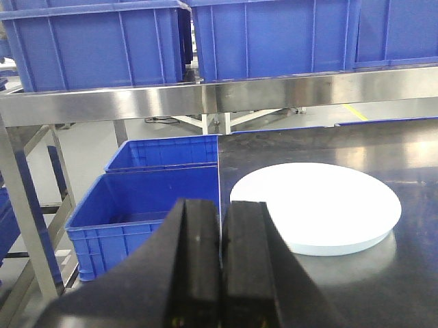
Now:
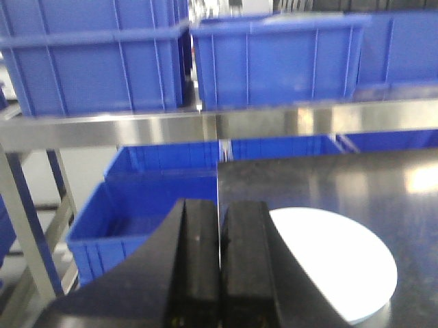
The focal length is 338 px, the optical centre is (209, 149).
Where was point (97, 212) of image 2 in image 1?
[97, 202]
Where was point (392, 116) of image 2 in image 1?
[392, 85]
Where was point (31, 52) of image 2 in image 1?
[33, 24]
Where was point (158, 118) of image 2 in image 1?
[157, 89]
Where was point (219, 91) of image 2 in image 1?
[219, 63]
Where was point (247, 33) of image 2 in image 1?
[246, 2]
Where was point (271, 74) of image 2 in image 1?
[270, 46]
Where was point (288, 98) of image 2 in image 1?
[288, 70]
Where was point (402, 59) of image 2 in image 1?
[401, 36]
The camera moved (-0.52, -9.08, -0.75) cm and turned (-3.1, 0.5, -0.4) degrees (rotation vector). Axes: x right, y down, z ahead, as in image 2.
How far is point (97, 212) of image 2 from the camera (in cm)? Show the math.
Same point in image 1: (97, 202)
Lens distortion: small
With the camera's turn undone = (97, 202) rotated by (3.1, -0.5, 0.4) degrees = (94, 183)
Disparity in y = 183 - 212 = -29 px
Pixels from centre = 183 - 149 = 34 px
Depth = (focal length · move down - pixels from centre · move ahead) / disparity = (338 · (-9.08) - 34 · (-0.75)) / (-29) = (-3069.04 - (-25.5)) / (-29) = -3043.54 / (-29) = 104.9 cm
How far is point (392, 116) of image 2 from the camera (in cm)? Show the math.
Same point in image 1: (392, 85)
Lens distortion: small
With the camera's turn undone = (392, 85) rotated by (3.1, -0.5, 0.4) degrees = (391, 67)
Disparity in y = 67 - 116 = -49 px
Pixels from centre = 67 - 149 = -82 px
Depth = (focal length · move down - pixels from centre · move ahead) / disparity = (338 · (-9.08) - (-82) · (-0.75)) / (-49) = (-3069.04 - 61.5) / (-49) = -3130.54 / (-49) = 63.9 cm
